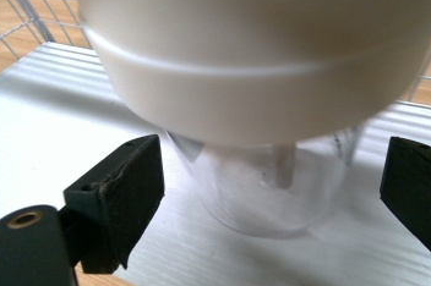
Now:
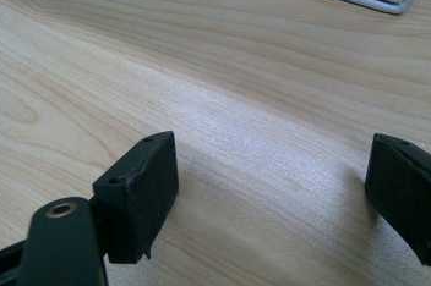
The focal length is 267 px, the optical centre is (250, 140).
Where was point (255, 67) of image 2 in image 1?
out of view
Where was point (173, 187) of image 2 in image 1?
on the gripper
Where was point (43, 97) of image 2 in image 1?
out of view
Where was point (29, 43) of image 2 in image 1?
out of view
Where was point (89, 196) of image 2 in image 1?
on the gripper
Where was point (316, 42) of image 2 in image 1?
out of view
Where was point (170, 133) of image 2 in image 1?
on the gripper
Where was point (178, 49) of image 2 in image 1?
out of view
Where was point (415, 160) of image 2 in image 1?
on the gripper
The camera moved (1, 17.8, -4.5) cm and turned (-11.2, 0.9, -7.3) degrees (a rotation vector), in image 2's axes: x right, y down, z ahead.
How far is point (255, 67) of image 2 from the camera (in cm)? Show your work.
Same point in image 1: out of view, so can't triangulate
Depth ~ 13.3 cm
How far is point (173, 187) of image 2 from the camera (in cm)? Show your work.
Same point in image 1: it moves with the camera, so can't triangulate
Depth ~ 9.8 cm
